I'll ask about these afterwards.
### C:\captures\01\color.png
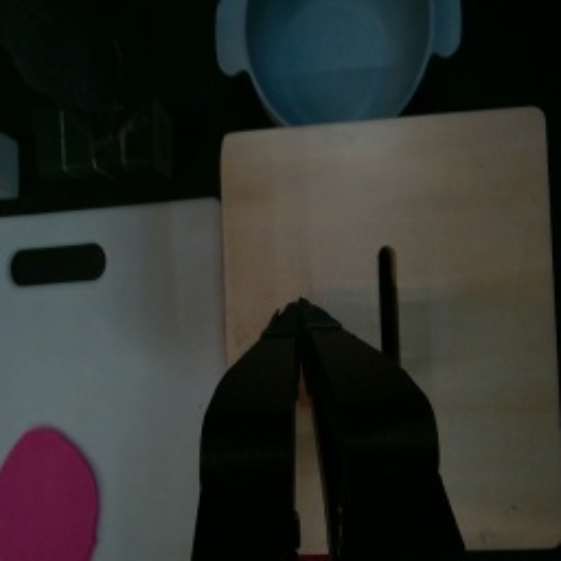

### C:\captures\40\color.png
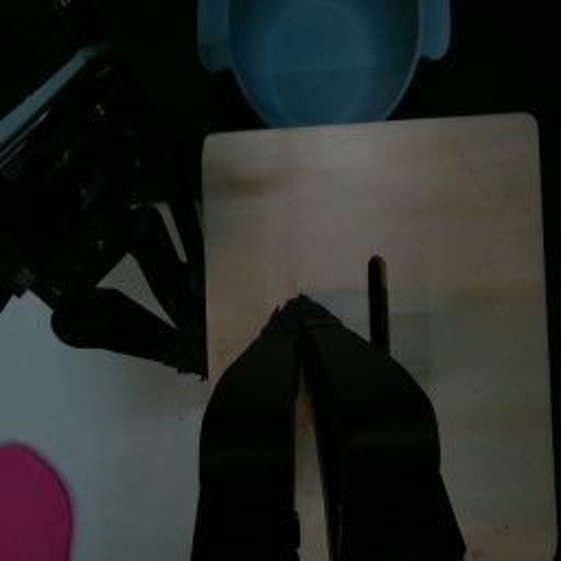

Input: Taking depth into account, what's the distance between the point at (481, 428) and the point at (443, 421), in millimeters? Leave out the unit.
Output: 15
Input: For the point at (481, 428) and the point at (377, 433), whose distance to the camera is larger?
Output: point at (481, 428)
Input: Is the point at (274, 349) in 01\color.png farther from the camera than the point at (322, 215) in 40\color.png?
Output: No
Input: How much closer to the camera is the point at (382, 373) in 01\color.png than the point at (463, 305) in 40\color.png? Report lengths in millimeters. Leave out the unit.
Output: 54
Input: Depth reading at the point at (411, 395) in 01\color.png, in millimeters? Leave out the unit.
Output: 77
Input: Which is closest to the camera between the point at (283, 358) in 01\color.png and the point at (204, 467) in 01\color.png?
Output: point at (204, 467) in 01\color.png
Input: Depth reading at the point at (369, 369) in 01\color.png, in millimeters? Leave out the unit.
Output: 87
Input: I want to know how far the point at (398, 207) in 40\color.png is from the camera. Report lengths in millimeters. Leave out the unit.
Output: 140
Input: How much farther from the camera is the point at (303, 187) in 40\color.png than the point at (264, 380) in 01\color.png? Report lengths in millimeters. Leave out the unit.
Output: 55
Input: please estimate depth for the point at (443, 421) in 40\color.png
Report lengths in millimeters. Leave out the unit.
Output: 140
